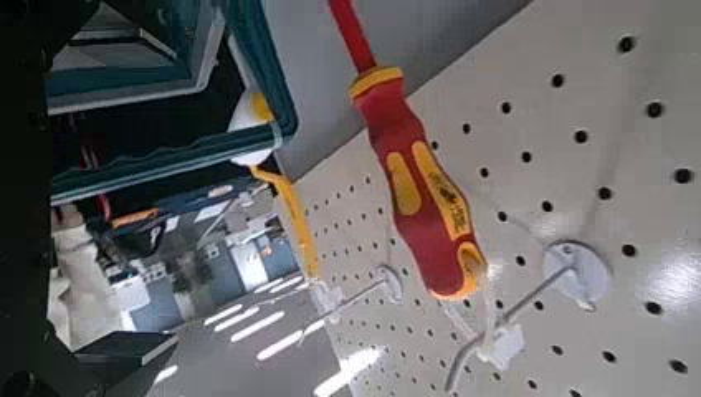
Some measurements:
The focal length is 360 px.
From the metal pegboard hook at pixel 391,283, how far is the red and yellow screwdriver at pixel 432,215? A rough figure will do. approximately 210 mm
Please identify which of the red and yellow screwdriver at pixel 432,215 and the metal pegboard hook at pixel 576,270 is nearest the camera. the red and yellow screwdriver
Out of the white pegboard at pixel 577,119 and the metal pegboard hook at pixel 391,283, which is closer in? the white pegboard
